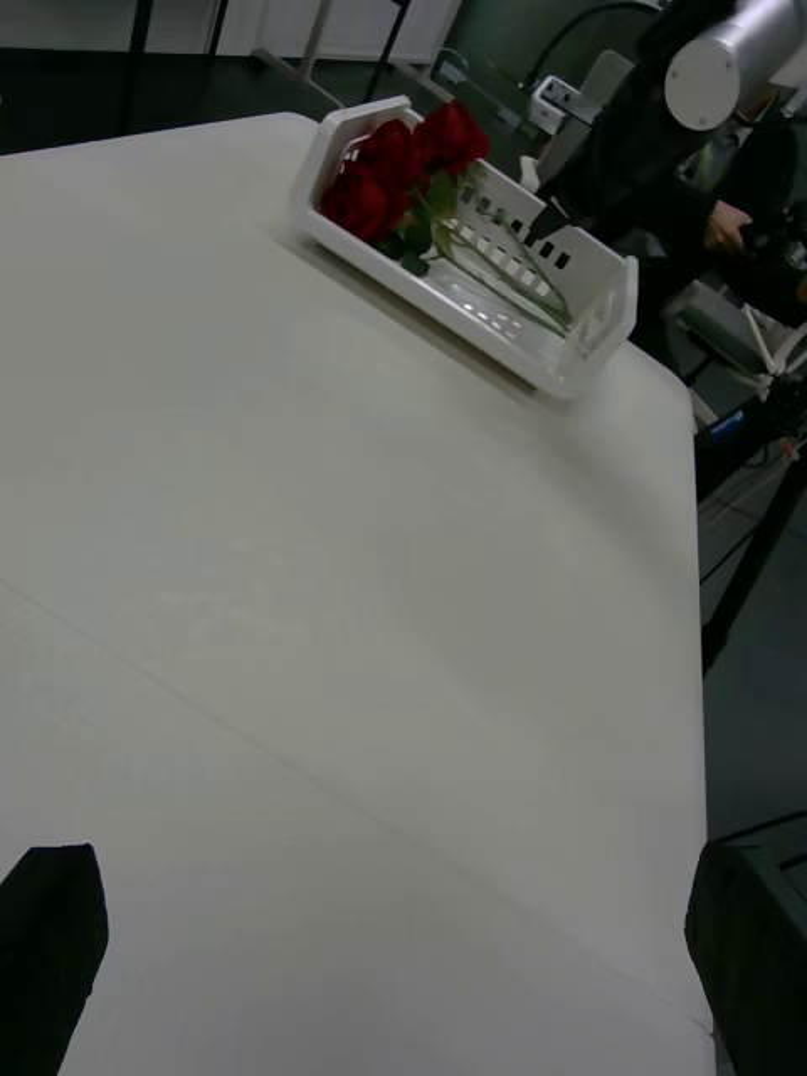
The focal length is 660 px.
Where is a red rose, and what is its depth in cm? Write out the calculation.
Pixel: (353, 199)
Endpoints: (333, 182), (392, 224)
Span in pixels = sqrt((392 - 333)^2 + (224 - 182)^2) = 72 px
True span: about 7.4 cm
Distance = focal length * true span / span in pixels = 660 * 7.4 / 72 = 67.8 cm
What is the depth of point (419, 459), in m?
0.55
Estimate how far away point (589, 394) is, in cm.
80.1
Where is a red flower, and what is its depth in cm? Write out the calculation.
Pixel: (390, 152)
Endpoints: (372, 133), (416, 177)
Span in pixels = sqrt((416 - 372)^2 + (177 - 133)^2) = 62 px
True span: about 6.6 cm
Distance = focal length * true span / span in pixels = 660 * 6.6 / 62 = 70.3 cm
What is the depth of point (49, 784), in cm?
27.5
